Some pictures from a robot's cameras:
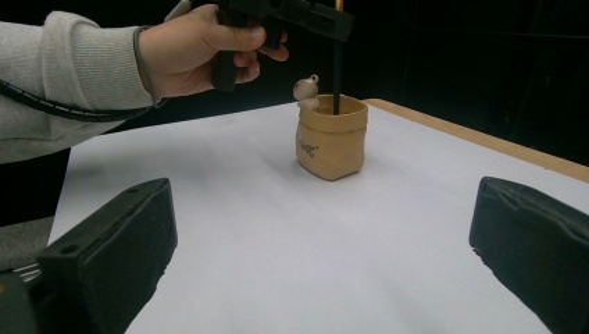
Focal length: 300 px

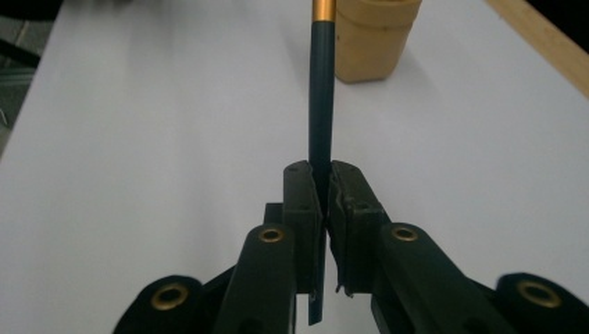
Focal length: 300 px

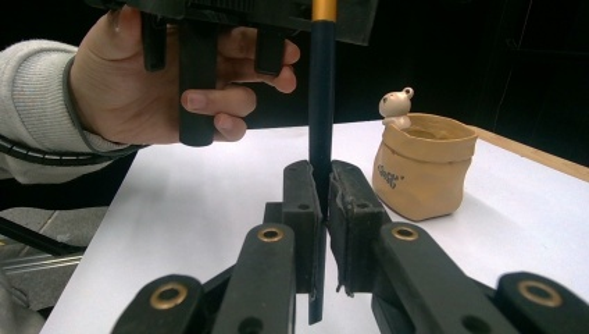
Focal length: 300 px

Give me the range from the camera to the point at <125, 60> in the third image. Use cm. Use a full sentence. The point at <125, 60> in the third image sits 17.1 centimetres from the camera.
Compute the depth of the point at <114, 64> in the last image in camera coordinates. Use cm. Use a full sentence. The point at <114, 64> in the last image appears at a camera distance of 17.3 centimetres.
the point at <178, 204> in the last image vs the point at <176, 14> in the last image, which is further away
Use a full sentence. Comparing the point at <178, 204> in the last image with the point at <176, 14> in the last image, the object at greater depth is the point at <178, 204> in the last image.
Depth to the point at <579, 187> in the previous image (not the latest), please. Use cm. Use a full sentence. The point at <579, 187> in the previous image (not the latest) has a depth from the camera of 23.3 centimetres.
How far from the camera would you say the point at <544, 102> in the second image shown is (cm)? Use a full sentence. The camera is separated from the point at <544, 102> in the second image shown by 28.7 centimetres.
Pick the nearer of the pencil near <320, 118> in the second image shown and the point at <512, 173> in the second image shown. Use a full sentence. Measured from the camera, the closer of the pencil near <320, 118> in the second image shown and the point at <512, 173> in the second image shown is the pencil near <320, 118> in the second image shown.
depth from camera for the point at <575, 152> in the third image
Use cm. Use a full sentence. The point at <575, 152> in the third image is at a depth of 106.3 centimetres.
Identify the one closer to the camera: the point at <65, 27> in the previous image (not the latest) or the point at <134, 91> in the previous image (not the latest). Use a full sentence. Measured from the camera, the closer of the point at <65, 27> in the previous image (not the latest) and the point at <134, 91> in the previous image (not the latest) is the point at <134, 91> in the previous image (not the latest).
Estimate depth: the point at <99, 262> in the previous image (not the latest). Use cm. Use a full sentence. The point at <99, 262> in the previous image (not the latest) is at a depth of 17.5 centimetres.
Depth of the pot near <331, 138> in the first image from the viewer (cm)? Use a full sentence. The pot near <331, 138> in the first image lies at roughly 31.5 centimetres from the camera.
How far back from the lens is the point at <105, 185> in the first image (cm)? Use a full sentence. Seen from the camera, the point at <105, 185> in the first image lies at a depth of 33.1 centimetres.
